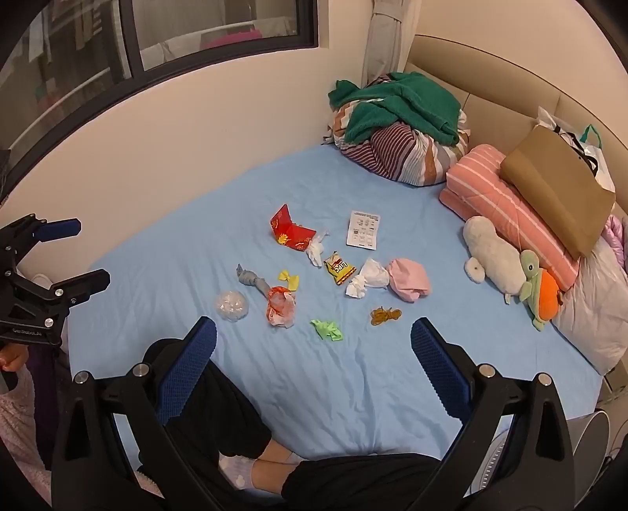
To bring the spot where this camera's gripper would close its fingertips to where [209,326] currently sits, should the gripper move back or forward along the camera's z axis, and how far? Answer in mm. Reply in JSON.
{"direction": "back", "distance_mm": 25}

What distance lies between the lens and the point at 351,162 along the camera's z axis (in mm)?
989

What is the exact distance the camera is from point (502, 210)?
1.906 ft

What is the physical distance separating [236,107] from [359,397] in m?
0.98

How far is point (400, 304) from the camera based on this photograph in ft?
1.89

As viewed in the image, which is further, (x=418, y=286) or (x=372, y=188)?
(x=372, y=188)

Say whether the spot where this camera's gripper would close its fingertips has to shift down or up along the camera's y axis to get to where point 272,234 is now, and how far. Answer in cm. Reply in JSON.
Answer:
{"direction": "up", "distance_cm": 9.4}

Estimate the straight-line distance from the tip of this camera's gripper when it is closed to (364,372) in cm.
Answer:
42.8

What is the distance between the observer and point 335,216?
2.554 feet

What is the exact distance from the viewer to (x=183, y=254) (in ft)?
2.29

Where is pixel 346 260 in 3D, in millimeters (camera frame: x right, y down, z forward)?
(92, 21, 667)

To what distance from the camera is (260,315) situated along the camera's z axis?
57.1 cm

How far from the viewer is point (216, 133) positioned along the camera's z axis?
30.60 inches

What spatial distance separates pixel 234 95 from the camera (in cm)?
71.4

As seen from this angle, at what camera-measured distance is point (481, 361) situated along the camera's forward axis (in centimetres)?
45.6

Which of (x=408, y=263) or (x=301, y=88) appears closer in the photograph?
(x=408, y=263)

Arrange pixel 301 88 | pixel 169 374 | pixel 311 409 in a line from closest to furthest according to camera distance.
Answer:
1. pixel 169 374
2. pixel 311 409
3. pixel 301 88

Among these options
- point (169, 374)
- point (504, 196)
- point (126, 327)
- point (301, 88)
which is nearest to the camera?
point (169, 374)

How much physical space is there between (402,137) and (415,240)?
1.235ft

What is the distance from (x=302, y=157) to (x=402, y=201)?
483mm

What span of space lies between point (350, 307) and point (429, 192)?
0.59 metres

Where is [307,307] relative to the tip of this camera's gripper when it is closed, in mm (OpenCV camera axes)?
(-15, 97, 453)

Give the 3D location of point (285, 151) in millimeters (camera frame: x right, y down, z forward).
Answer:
(-130, -461, 1033)

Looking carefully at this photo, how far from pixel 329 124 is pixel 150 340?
45.16 inches

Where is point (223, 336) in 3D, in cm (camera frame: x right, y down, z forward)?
(-22.0, 20.2, 53.6)

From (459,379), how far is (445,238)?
752 millimetres

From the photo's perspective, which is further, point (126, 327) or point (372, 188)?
point (372, 188)
